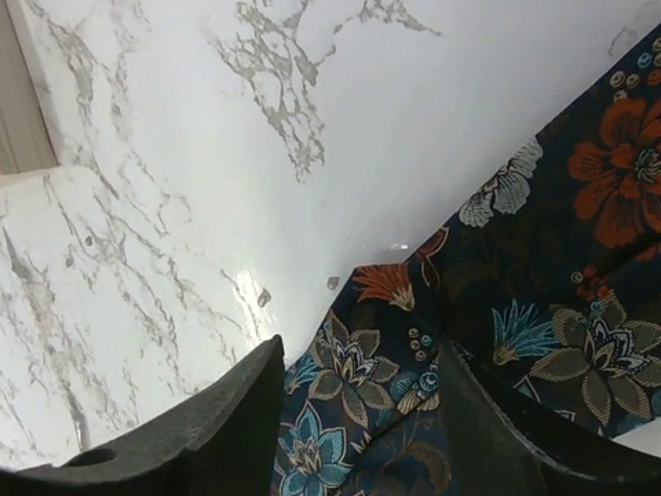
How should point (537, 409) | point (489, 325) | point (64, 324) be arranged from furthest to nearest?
1. point (64, 324)
2. point (489, 325)
3. point (537, 409)

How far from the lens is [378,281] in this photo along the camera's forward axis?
15.2cm

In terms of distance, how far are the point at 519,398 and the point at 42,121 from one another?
19.6 cm

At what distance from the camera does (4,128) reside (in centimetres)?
19.7

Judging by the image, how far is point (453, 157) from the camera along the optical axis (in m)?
0.142

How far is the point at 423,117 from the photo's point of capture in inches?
5.65

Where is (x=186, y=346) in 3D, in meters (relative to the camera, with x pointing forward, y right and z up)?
(0.203, -0.053, -0.037)

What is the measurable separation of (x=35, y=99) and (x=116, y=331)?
0.300 ft

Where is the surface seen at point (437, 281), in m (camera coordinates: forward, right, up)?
(0.145, 0.029, -0.009)

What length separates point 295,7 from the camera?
0.154m

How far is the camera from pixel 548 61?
12.7 cm

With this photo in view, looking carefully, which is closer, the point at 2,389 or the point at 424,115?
the point at 424,115

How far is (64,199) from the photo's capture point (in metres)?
0.215

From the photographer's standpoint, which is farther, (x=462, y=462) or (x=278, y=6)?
(x=278, y=6)

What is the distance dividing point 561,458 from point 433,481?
10.1cm

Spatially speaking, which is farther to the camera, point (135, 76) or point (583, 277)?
point (135, 76)

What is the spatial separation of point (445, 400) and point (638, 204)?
64mm

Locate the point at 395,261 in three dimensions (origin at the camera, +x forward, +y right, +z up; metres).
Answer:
(0.156, 0.019, -0.004)

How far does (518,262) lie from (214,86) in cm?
10.6

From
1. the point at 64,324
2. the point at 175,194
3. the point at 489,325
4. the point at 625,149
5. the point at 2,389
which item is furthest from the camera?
the point at 2,389

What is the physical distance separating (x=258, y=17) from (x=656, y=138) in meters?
0.111

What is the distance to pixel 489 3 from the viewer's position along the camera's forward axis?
13.0cm

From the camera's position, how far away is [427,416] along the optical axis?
0.158 m
